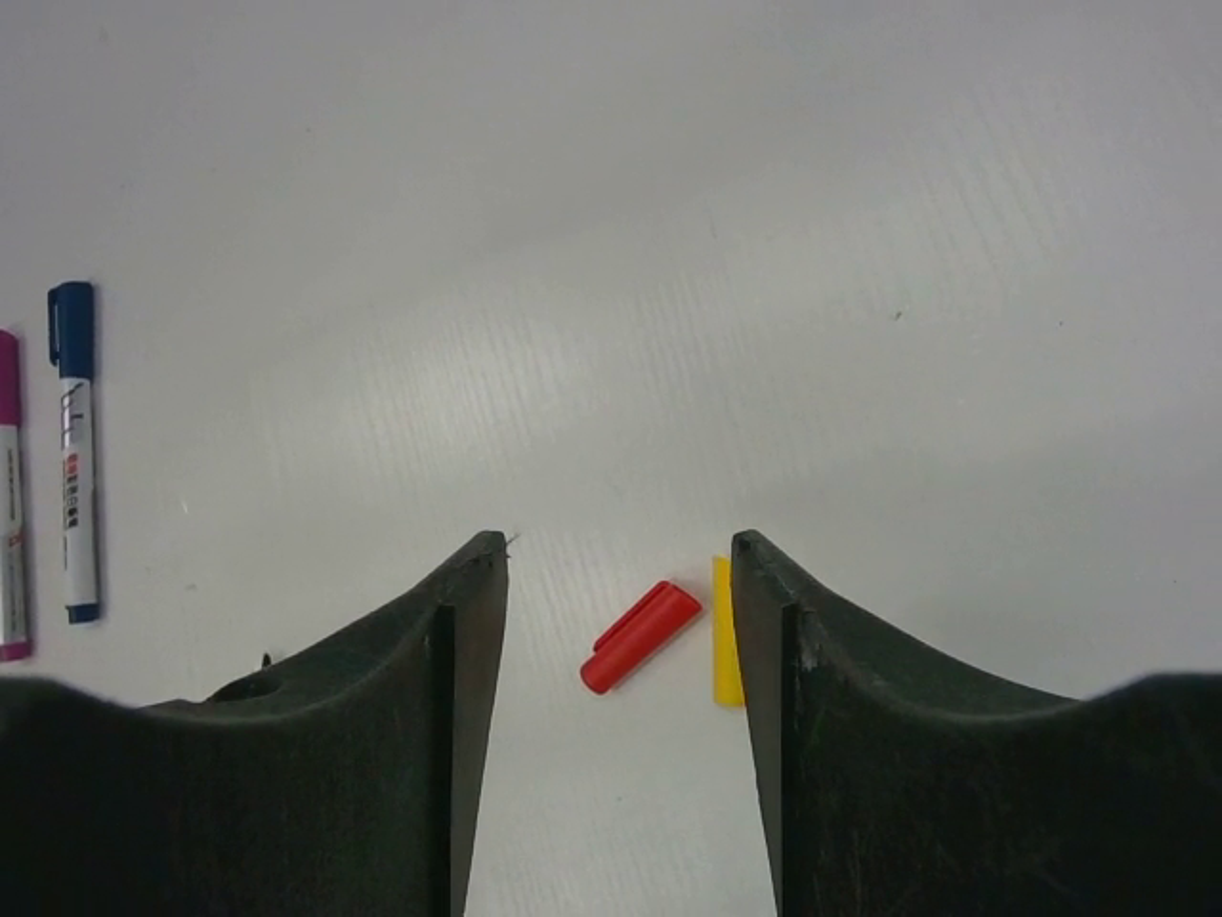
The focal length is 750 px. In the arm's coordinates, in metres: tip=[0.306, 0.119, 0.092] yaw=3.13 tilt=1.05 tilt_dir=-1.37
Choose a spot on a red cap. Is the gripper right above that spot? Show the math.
Red cap: pixel (669, 610)
Spot straight below the gripper: (712, 550)
Gap right in the image ≈ -0.011 m
Gap up in the image ≈ -0.017 m
Image right, in the arm's axes = (cos(yaw), sin(yaw)) = (cos(3.13), sin(3.13)) = (-1.000, 0.012)
Image up, in the arm's axes = (-sin(yaw), cos(yaw)) = (-0.012, -1.000)
Move = gap right · image right + gap up · image up = -0.011 · (-1.000, 0.012) + (-0.017) · (-0.012, -1.000) = (0.011, 0.017) m
New position = tip + move = (0.306, 0.119) + (0.011, 0.017) = (0.317, 0.136) m
Distance to move = √(0.011² + 0.017²) = 0.02025 m
Lined up (within 0.02 m)? 0.02025 ≥ 0.02, so no
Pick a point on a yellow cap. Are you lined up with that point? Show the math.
Yellow cap: pixel (722, 660)
Spot straight below the gripper: (712, 550)
Gap right in the image ≈ 0.003 m
Gap up in the image ≈ -0.031 m
Image right, in the arm's axes = (cos(yaw), sin(yaw)) = (cos(3.13), sin(3.13)) = (-1.000, 0.012)
Image up, in the arm's axes = (-sin(yaw), cos(yaw)) = (-0.012, -1.000)
Move = gap right · image right + gap up · image up = 0.003 · (-1.000, 0.012) + (-0.031) · (-0.012, -1.000) = (-0.003, 0.031) m
New position = tip + move = (0.306, 0.119) + (-0.003, 0.031) = (0.303, 0.150) m
Distance to move = √((-0.003)² + 0.031²) = 0.031 m
Lined up (within 0.02 m)? 0.031 ≥ 0.02, so no
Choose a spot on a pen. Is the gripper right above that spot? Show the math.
Pen: pixel (69, 304)
Spot straight below the gripper: (712, 550)
Gap right in the image ≈ -0.264 m
Gap up in the image ≈ 0.102 m
Image right, in the arm's axes = (cos(yaw), sin(yaw)) = (cos(3.13), sin(3.13)) = (-1.000, 0.012)
Image up, in the arm's axes = (-sin(yaw), cos(yaw)) = (-0.012, -1.000)
Move = gap right · image right + gap up · image up = -0.264 · (-1.000, 0.012) + 0.102 · (-0.012, -1.000) = (0.263, -0.105) m
New position = tip + move = (0.306, 0.119) + (0.263, -0.105) = (0.569, 0.014) m
Distance to move = √(0.263² + (-0.105)²) = 0.283 m
Lined up (within 0.02 m)? 0.283 ≥ 0.02, so no
